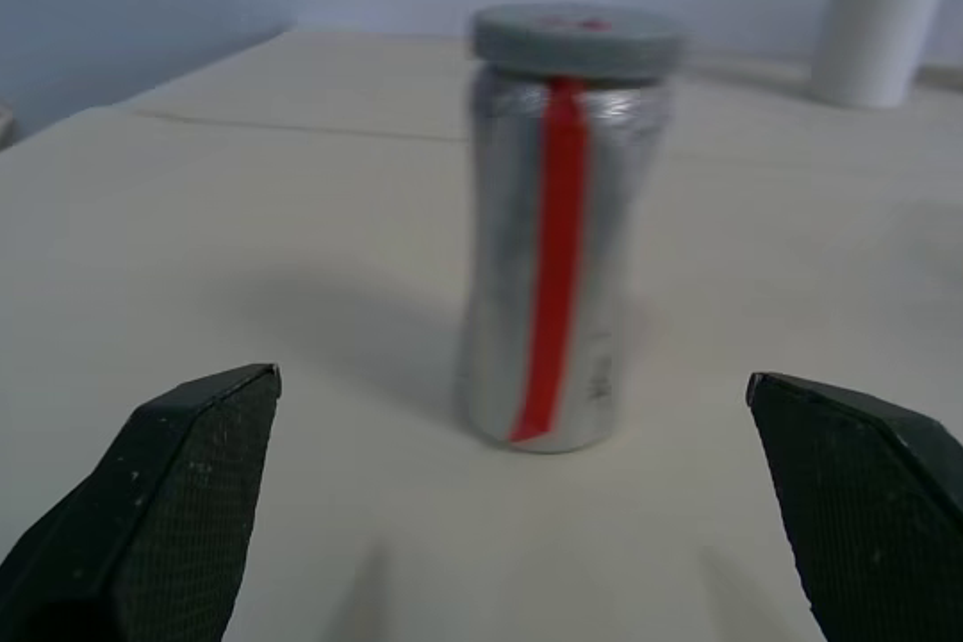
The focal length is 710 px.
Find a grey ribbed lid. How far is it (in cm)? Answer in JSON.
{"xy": [585, 41], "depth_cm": 14.2}
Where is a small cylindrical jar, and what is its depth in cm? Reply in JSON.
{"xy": [569, 100], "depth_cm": 14.6}
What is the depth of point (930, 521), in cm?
6.5
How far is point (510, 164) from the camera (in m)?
0.156
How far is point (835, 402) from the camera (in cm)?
8.3
